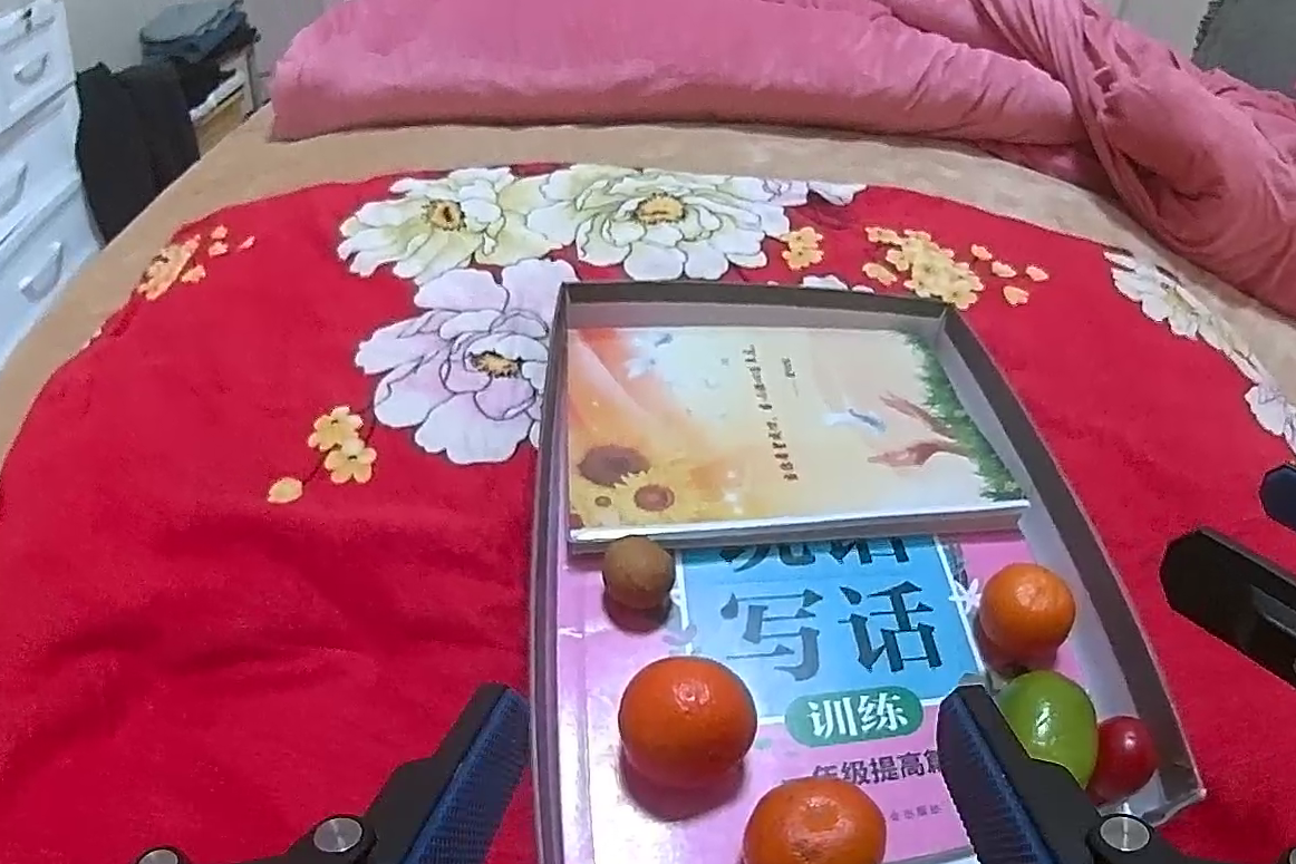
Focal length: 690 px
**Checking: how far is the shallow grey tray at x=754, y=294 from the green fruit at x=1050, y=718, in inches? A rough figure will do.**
I get 10 in.

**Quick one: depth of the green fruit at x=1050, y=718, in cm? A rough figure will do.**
20 cm, roughly.

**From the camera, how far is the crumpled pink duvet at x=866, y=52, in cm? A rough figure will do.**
About 61 cm.

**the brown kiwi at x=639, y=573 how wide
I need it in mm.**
Somewhere near 25 mm.

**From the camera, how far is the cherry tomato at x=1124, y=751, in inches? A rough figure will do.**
I'd say 8 in.

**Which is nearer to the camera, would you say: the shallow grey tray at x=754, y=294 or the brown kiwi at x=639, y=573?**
The brown kiwi, by the look of it.

